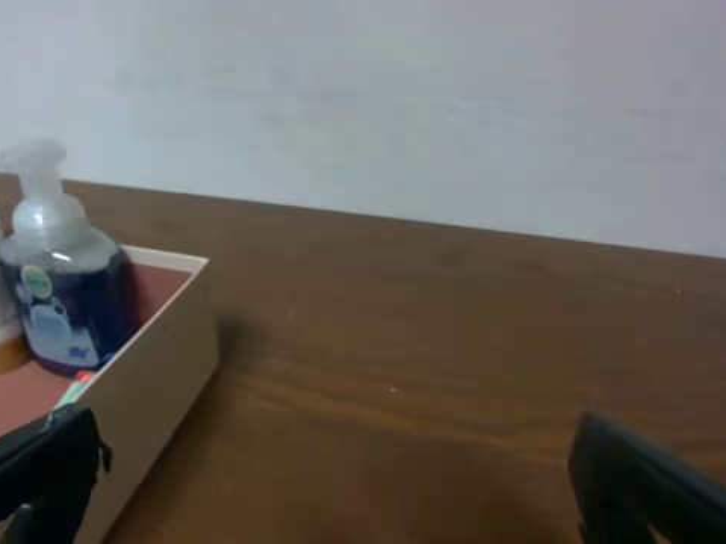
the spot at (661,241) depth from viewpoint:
0.577 m
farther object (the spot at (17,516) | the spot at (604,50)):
the spot at (604,50)
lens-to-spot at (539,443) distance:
0.325 m
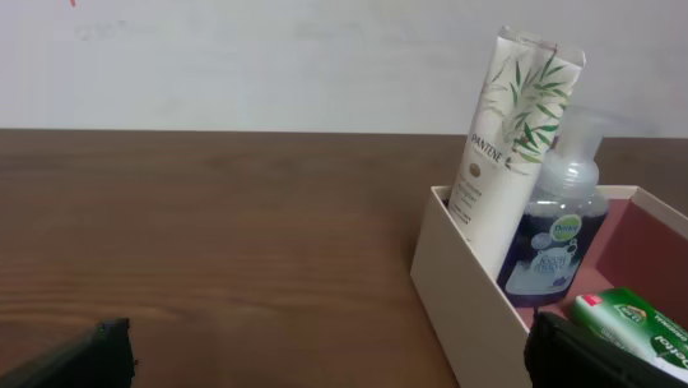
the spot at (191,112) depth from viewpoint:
0.576 m
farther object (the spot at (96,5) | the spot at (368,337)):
the spot at (96,5)
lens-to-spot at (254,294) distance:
0.334 m
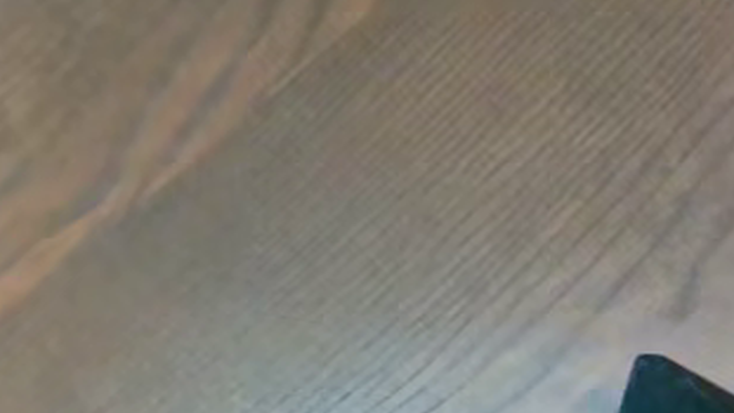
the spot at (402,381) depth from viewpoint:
0.342 m
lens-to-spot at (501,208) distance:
0.339 m
